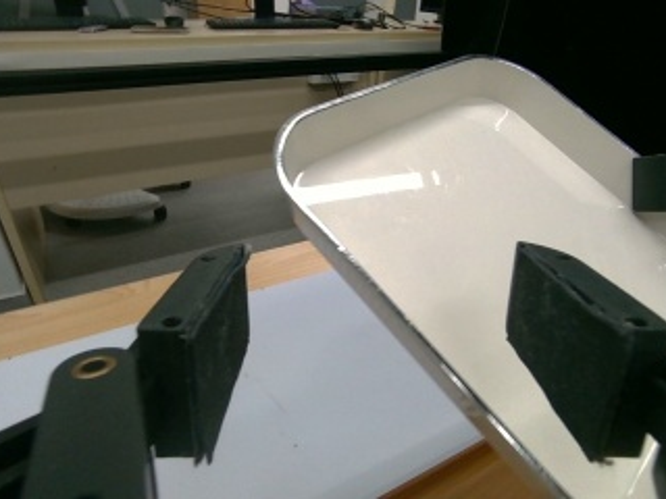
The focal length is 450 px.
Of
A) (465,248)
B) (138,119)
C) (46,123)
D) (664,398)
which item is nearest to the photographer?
(664,398)

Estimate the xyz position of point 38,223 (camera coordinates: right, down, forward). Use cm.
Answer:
(-106.2, -9.4, 161.4)

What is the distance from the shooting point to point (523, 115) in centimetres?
21.7

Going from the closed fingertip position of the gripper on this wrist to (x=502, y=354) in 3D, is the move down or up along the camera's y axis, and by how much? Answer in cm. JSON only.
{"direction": "down", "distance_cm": 2.8}

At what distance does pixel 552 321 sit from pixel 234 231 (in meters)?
1.737

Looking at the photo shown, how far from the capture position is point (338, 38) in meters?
1.271

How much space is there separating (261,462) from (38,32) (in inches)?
53.20

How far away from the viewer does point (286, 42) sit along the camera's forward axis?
1.242m

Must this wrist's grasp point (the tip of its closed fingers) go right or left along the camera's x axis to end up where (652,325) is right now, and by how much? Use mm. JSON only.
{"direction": "right", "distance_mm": 38}

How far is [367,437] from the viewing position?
0.284 metres

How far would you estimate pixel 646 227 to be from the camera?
199 millimetres

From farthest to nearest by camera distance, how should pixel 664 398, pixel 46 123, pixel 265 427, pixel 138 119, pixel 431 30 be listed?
pixel 431 30, pixel 138 119, pixel 46 123, pixel 265 427, pixel 664 398

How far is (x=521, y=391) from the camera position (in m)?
0.144

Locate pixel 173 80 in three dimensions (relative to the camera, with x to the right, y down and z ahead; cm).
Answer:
(-33.4, -35.6, 94.3)

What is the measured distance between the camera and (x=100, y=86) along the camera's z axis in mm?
885

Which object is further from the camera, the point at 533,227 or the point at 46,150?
the point at 46,150

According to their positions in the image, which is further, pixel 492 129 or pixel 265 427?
pixel 265 427

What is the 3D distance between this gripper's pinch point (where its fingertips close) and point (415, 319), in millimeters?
48

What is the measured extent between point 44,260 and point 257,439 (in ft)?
5.161

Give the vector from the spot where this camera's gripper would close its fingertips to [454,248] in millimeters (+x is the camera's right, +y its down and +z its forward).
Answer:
(37, -8, 59)

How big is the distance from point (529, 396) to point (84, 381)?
129mm

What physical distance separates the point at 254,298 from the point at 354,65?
892 mm

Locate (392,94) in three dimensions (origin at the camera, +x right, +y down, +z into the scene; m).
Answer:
(0.024, -0.063, 0.182)

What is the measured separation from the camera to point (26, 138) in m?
1.124

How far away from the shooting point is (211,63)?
0.983 m

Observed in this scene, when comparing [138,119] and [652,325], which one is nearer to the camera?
[652,325]

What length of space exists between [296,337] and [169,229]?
1531mm
